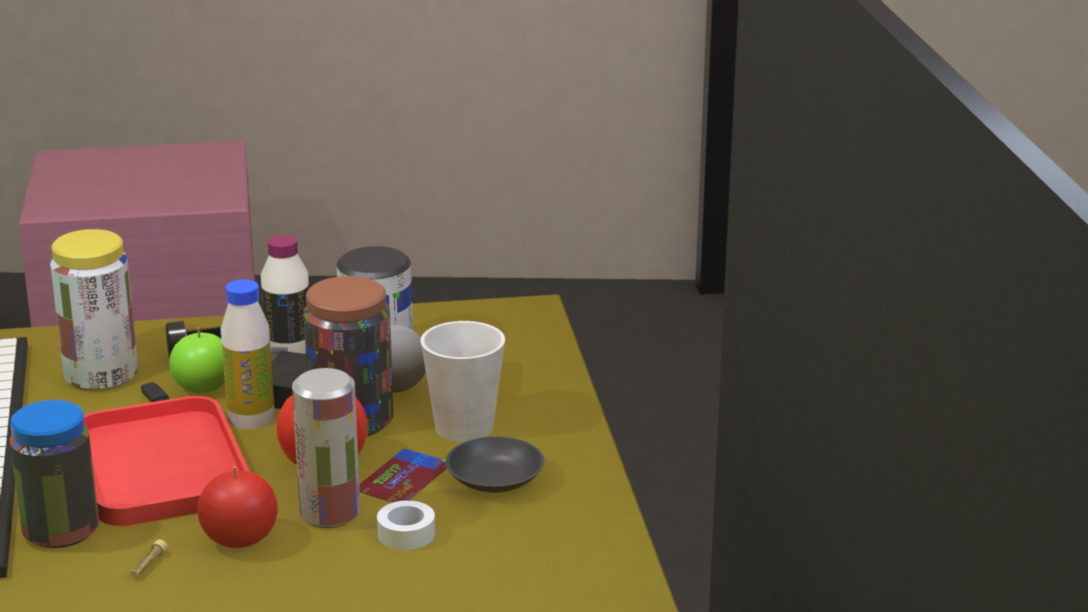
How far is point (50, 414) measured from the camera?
5.355 ft

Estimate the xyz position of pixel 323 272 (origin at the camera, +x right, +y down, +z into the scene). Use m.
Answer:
(-0.498, -0.076, 4.364)

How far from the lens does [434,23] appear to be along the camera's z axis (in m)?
4.107

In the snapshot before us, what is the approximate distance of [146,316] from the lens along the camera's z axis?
326.7 cm

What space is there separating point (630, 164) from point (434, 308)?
219.8cm

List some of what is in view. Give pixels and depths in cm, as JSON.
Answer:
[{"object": "jar", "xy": [54, 474], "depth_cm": 161.8}]

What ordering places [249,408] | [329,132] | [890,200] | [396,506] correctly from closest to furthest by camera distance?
[890,200]
[396,506]
[249,408]
[329,132]

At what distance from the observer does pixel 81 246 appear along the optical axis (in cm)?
186.6

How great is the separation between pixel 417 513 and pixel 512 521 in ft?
0.275

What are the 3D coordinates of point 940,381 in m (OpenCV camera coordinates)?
(0.303, 0.058, 1.474)

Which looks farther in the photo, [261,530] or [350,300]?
[350,300]

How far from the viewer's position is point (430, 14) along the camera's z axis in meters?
4.098

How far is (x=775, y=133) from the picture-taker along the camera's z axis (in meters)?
1.905

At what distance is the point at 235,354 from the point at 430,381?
184mm

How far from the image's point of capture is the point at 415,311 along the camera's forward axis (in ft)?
6.820

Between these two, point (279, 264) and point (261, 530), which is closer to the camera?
point (261, 530)

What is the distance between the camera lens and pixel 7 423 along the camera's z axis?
181.7 cm

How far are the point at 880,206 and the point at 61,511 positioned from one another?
0.734 m
